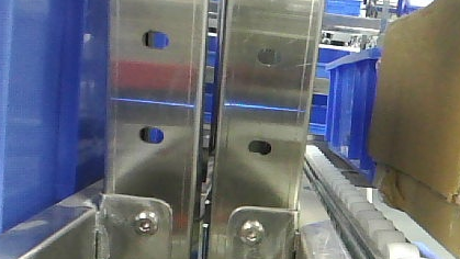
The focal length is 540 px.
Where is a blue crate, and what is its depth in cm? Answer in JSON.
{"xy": [352, 74], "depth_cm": 80.1}
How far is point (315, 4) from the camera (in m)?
0.257
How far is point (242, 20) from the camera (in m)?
0.256
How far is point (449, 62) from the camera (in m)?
0.393
